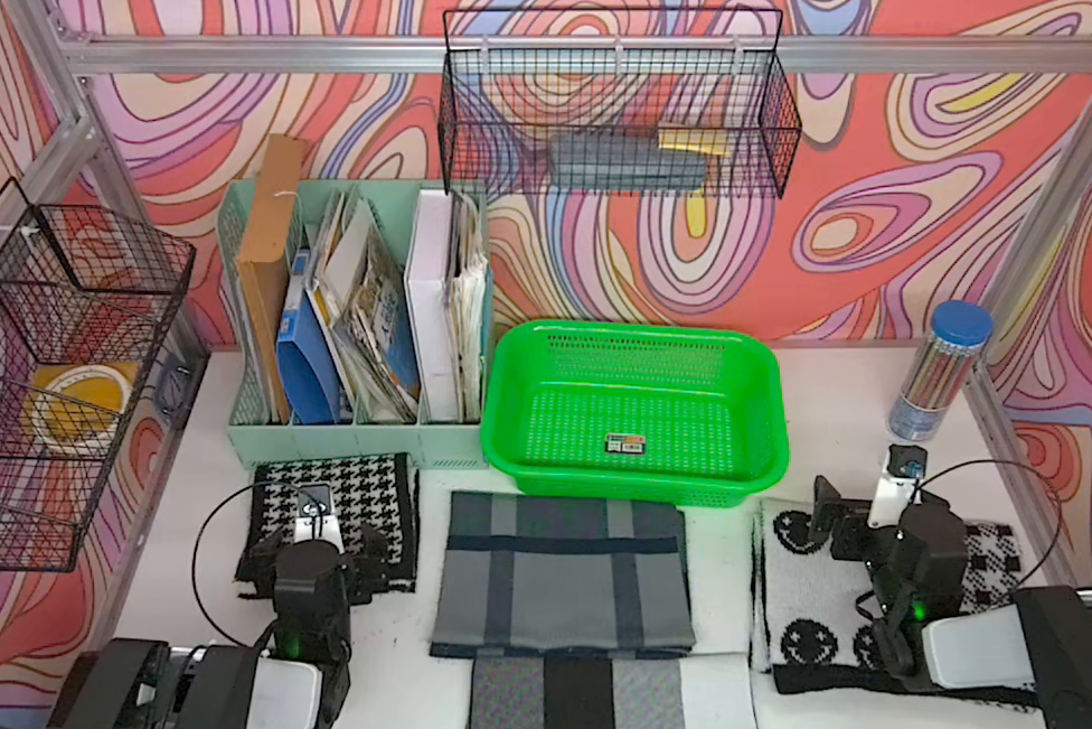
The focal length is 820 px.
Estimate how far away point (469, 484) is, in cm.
106.4
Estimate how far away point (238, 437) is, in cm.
104.2
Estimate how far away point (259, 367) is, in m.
0.987
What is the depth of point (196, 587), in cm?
75.6
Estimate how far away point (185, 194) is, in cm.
106.6
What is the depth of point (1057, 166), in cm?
103.6
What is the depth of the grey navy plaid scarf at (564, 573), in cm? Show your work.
Actual size ≈ 30.0 cm
Endpoints: (439, 573), (689, 573)
Size in pixels = 689 − 439 = 250 px
Distance from the camera = focal length × actual size ÷ size in pixels = 820 × 30.0 ÷ 250 = 98.4 cm
